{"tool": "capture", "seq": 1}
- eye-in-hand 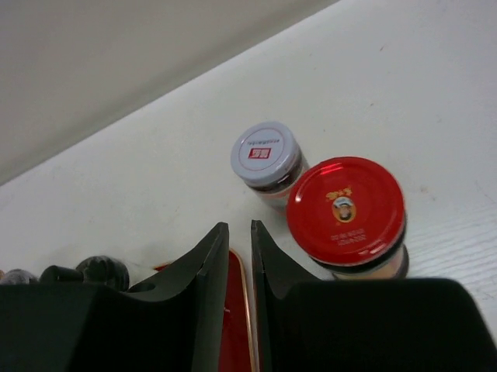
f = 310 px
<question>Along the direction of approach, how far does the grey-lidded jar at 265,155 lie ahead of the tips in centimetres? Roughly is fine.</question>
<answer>Roughly 11 centimetres</answer>
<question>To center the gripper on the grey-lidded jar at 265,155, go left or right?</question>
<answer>Right</answer>
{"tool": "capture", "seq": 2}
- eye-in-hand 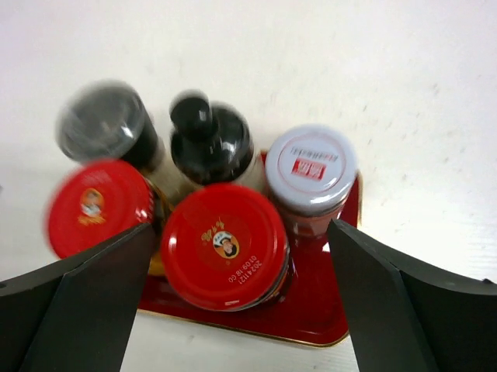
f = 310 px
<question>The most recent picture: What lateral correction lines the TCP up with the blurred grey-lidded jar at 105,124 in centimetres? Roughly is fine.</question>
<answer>9 centimetres to the left</answer>
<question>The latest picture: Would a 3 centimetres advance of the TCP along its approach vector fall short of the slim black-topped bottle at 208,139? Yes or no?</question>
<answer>Yes</answer>
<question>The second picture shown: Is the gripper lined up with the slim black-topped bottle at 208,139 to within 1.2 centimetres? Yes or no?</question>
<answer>No</answer>
